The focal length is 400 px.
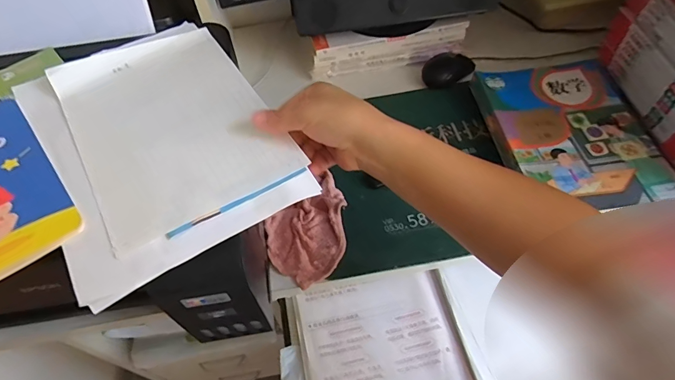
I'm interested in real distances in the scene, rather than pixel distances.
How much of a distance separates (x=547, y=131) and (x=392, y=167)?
0.332 meters

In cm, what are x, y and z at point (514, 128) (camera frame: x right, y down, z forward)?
(23.9, -8.2, 56.2)

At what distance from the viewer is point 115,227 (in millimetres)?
327

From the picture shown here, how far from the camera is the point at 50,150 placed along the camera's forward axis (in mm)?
377

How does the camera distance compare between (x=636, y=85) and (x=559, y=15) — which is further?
(x=559, y=15)

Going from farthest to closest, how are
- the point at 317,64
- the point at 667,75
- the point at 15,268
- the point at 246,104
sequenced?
the point at 317,64 > the point at 667,75 > the point at 246,104 > the point at 15,268

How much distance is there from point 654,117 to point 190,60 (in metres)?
0.619

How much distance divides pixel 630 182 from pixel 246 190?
477 millimetres

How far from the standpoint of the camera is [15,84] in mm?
438

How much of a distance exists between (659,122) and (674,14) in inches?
5.33

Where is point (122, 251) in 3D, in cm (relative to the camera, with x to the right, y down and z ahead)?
(-17.2, 5.0, 31.4)

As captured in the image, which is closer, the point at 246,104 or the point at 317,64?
the point at 246,104

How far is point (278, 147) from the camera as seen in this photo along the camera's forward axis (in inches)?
14.81

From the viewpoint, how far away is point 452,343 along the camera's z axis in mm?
557

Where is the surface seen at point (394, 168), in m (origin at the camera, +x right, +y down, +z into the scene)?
(0.048, -0.018, 0.348)

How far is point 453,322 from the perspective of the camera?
22.52 inches

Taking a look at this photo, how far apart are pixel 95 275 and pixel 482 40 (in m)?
0.680

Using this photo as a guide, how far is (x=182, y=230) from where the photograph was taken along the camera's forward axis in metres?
0.325

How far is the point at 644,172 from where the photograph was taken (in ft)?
1.725

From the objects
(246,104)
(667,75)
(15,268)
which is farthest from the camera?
(667,75)

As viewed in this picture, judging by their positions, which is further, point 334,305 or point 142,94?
point 334,305

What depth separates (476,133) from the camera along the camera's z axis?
2.014ft

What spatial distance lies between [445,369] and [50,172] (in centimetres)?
51.8
